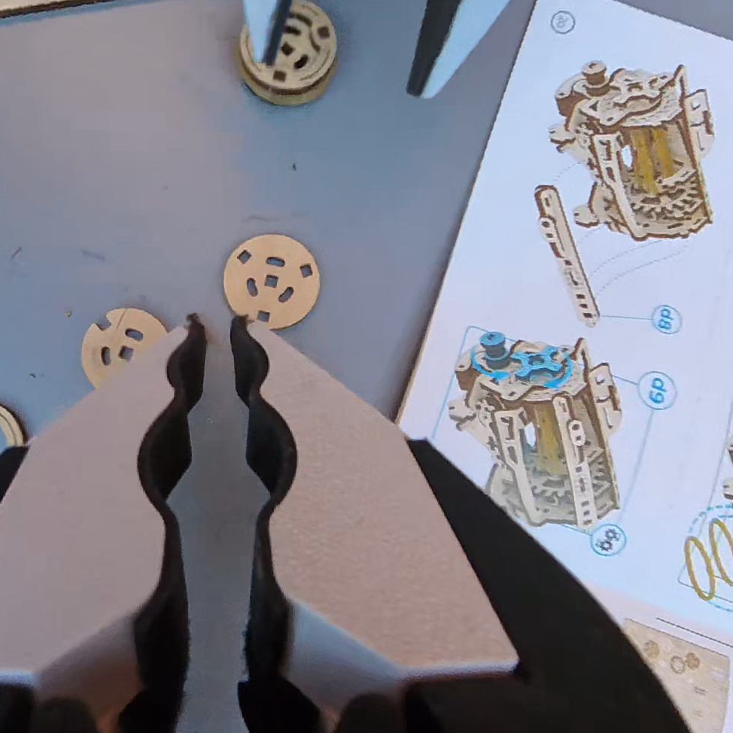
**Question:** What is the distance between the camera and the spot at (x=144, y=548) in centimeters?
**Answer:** The image puts the spot at (x=144, y=548) at a depth of 7.3 centimeters.

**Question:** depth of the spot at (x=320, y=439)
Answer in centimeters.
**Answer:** The spot at (x=320, y=439) is at a depth of 9.7 centimeters.

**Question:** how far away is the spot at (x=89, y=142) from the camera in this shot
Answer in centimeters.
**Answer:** The z-distance from the camera to the spot at (x=89, y=142) is 15.6 centimeters.

